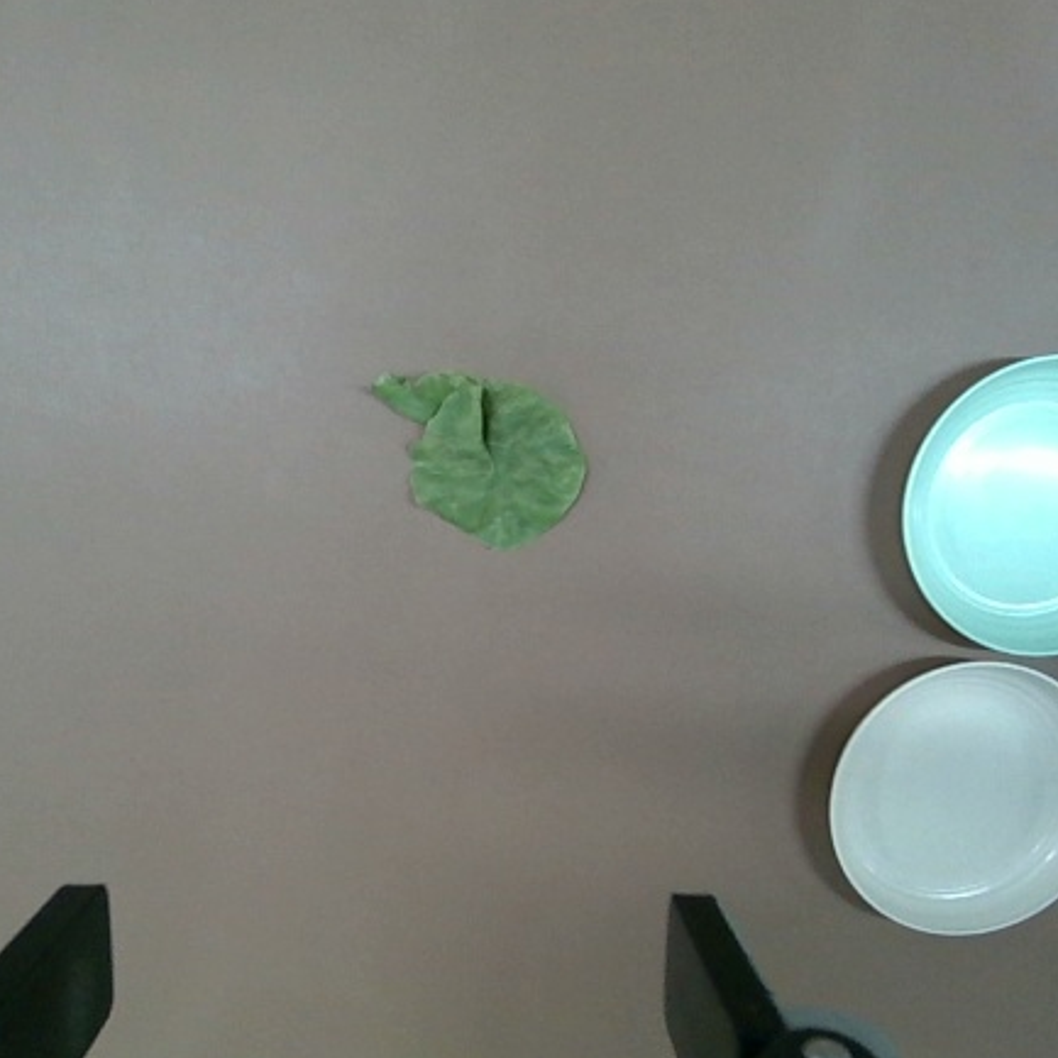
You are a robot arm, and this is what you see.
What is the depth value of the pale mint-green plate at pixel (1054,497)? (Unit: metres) approximately 0.631 m
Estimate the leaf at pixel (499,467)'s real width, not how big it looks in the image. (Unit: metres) approximately 0.107 m
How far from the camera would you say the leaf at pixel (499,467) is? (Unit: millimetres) approximately 627 mm
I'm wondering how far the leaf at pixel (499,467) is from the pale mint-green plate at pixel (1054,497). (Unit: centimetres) approximately 37.3 cm
